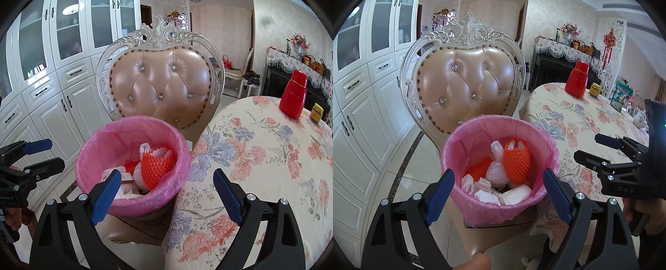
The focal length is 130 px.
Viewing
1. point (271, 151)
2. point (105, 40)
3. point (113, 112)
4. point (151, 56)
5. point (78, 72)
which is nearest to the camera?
point (271, 151)

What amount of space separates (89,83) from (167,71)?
39.82 inches

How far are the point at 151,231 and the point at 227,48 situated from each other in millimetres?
4164

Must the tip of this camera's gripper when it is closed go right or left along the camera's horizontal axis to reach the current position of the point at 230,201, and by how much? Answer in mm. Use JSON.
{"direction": "right", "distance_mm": 43}

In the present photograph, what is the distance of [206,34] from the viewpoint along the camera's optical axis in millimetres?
2778

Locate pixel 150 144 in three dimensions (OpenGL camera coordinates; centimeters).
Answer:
(-5.0, -2.3, -38.0)

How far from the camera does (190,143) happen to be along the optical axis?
2.138 feet

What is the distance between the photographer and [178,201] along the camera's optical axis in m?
0.21

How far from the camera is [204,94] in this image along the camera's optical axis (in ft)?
1.65

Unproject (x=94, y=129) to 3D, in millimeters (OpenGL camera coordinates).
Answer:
(-823, 85, -1272)

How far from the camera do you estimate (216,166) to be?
0.25 meters

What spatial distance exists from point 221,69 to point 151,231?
629mm

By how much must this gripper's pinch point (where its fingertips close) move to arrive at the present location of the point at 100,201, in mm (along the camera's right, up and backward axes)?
(-47, -7, 58)

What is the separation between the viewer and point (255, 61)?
5.533 feet

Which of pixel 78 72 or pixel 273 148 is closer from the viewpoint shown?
pixel 273 148

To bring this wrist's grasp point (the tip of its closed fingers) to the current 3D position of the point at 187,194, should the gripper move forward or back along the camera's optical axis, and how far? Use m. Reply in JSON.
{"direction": "forward", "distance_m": 0.084}

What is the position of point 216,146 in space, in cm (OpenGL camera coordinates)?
(11.8, -2.3, -29.6)

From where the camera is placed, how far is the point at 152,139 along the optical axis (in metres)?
0.36

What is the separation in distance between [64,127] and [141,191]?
3.636 ft

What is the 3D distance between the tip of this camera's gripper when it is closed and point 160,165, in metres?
0.15

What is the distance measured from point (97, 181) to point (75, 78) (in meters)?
1.11

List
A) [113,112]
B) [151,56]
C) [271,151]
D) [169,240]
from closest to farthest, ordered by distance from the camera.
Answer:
[169,240], [271,151], [151,56], [113,112]

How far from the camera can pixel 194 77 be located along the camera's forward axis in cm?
45.7

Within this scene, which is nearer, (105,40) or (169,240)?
(169,240)

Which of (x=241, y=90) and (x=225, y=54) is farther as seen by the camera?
(x=225, y=54)

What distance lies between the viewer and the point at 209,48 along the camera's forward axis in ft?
1.34

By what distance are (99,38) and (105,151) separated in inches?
50.44
